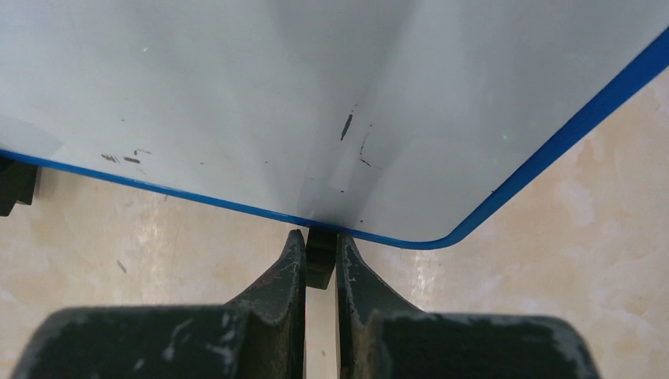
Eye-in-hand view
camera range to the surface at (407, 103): 0.09m
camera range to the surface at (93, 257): 0.17m
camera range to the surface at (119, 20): 0.08m
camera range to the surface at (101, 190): 0.17m
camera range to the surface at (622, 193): 0.17m
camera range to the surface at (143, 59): 0.09m
